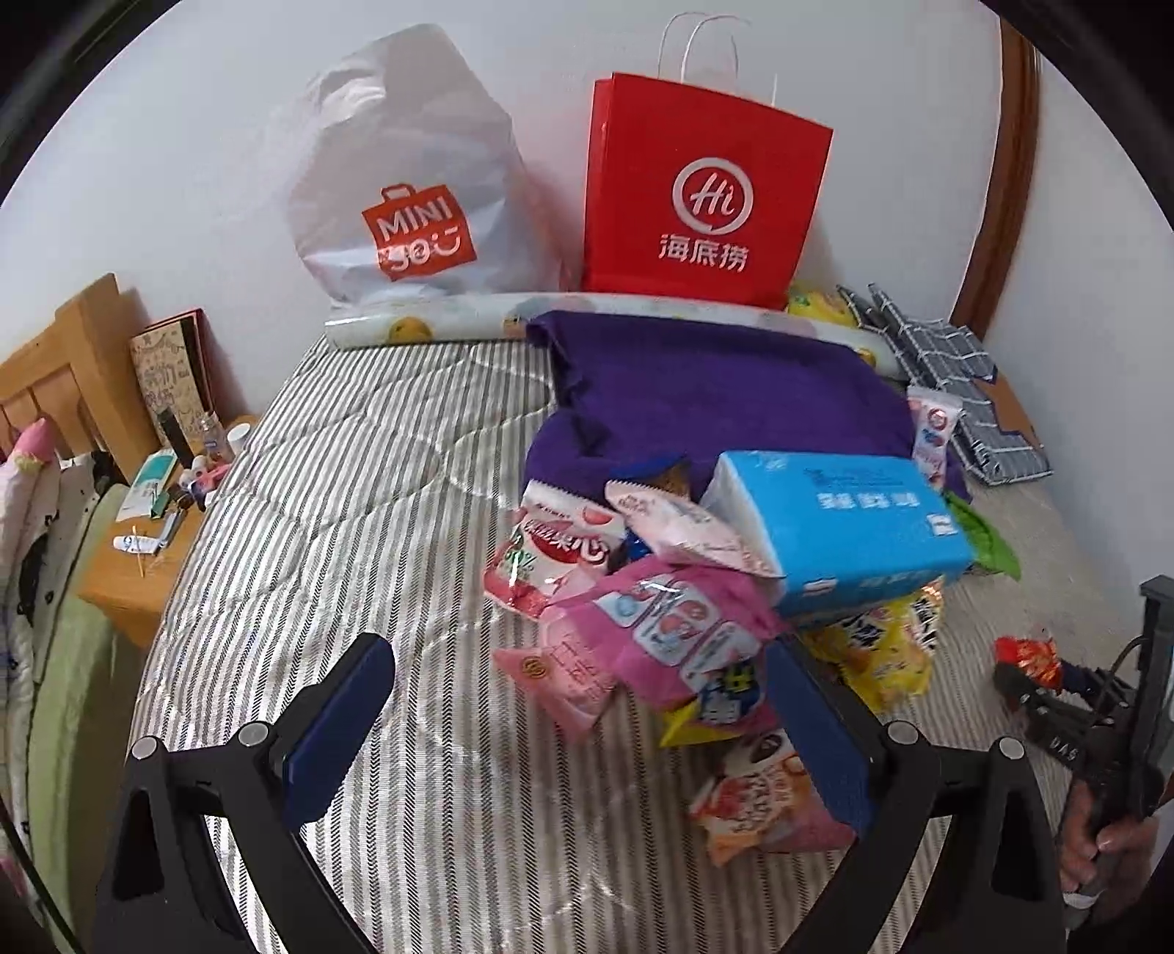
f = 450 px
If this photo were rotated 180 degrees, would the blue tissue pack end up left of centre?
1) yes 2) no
1)
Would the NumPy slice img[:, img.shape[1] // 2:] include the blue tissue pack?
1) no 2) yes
2)
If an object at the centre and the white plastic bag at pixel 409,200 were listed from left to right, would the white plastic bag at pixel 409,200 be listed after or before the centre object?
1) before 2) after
1)
